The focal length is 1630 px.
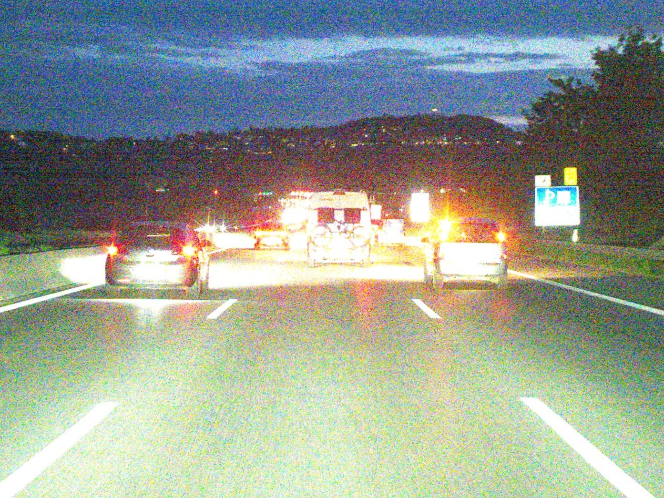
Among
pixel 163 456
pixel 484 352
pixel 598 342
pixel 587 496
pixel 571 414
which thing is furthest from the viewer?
pixel 598 342

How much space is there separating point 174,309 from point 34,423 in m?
15.1

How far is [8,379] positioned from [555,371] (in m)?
5.56

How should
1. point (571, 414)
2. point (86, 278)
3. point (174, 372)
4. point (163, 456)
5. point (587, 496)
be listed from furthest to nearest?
point (86, 278)
point (174, 372)
point (571, 414)
point (163, 456)
point (587, 496)

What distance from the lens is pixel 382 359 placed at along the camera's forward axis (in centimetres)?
1810

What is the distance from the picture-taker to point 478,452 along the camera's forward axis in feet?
35.8

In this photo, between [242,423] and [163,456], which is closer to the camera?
[163,456]

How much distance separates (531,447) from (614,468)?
1.02 metres

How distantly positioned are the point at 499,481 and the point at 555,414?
3.45 meters

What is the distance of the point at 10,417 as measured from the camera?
40.8 feet

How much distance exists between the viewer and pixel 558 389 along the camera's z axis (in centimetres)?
1514

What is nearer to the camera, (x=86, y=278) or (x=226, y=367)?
(x=226, y=367)

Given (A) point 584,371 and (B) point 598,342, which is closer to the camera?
(A) point 584,371

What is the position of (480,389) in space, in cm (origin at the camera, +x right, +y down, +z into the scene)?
(136, 128, 1498)

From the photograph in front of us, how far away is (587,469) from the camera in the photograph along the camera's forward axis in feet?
33.6

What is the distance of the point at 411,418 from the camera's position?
12793 mm

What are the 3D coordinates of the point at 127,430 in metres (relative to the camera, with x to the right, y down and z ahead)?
(-1.49, 1.31, 11.88)

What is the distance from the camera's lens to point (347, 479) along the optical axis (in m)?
9.75

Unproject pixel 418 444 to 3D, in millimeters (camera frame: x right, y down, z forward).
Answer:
(600, 1354, 11391)

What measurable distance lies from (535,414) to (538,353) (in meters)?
6.13

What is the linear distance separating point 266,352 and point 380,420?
621 cm

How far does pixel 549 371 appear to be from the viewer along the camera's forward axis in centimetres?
1697

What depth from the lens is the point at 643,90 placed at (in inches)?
3130
